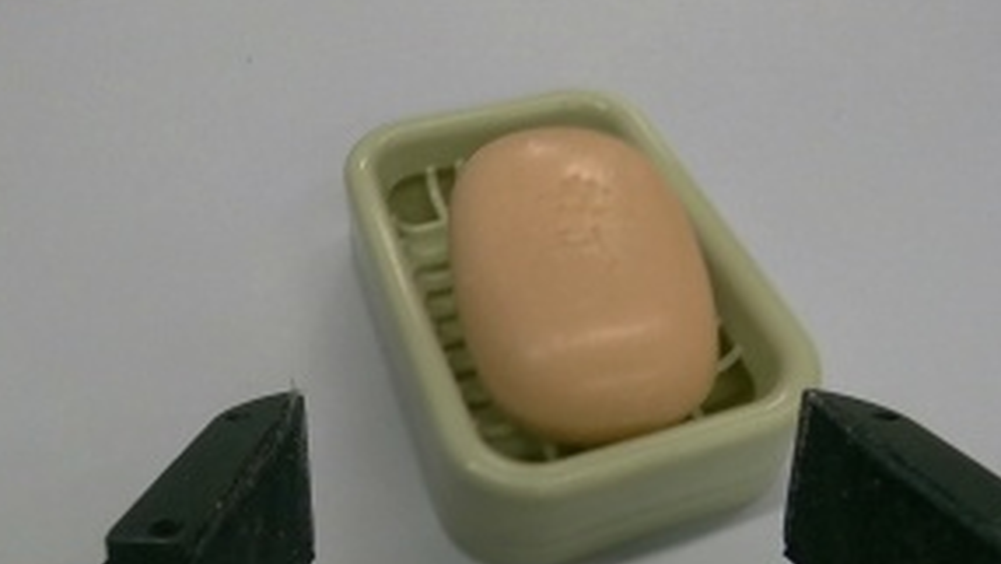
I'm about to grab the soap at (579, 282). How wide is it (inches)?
That'd be about 2.1 inches.
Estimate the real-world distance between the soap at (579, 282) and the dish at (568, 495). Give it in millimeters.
Estimated: 44 millimeters.
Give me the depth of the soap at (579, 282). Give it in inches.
Looks like 6.2 inches.
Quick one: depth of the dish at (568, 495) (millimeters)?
Approximately 147 millimeters.
